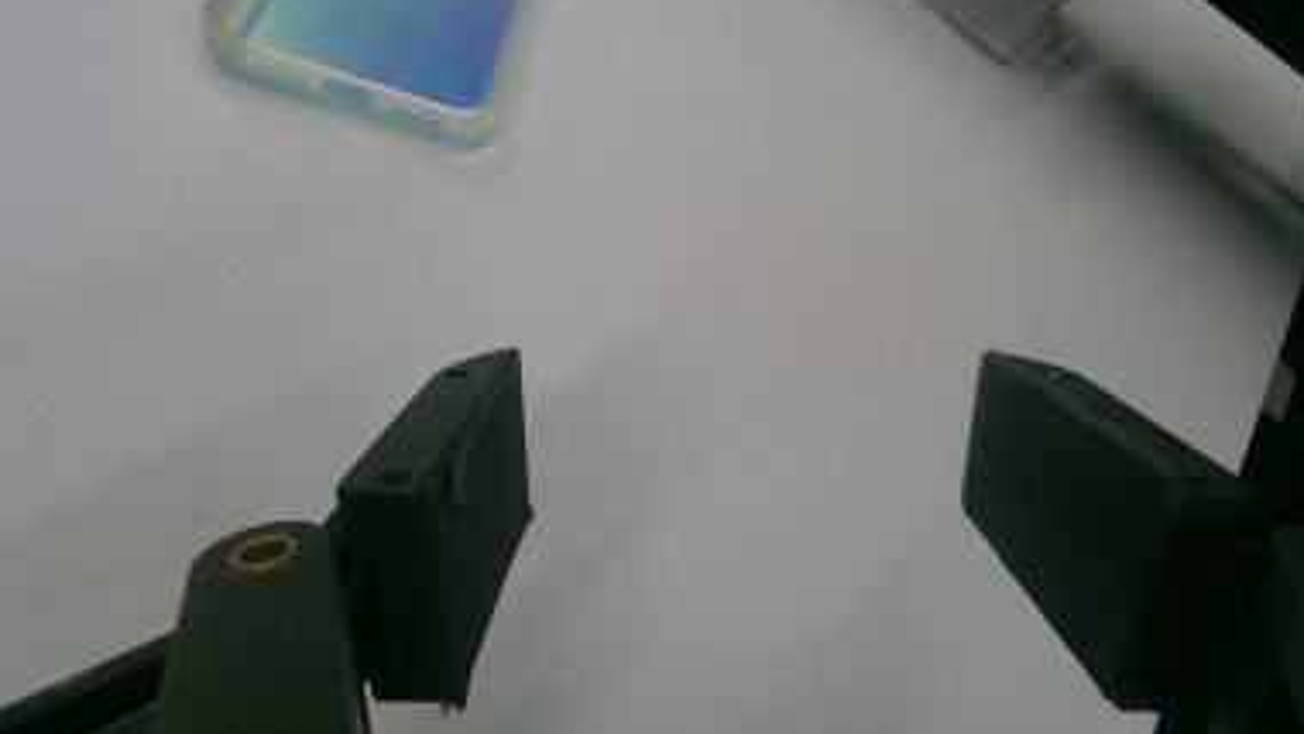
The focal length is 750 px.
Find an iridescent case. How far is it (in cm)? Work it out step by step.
Pixel: (386, 49)
Opposite edges: (221, 63), (499, 63)
Apparent span = 499 - 221 = 278 px
Actual span ~ 7.1 cm
Depth = focal length * actual span / apparent span = 750 * 7.1 / 278 = 19.2 cm
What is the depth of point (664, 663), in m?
0.15
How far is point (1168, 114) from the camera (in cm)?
36.0
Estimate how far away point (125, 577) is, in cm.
13.0
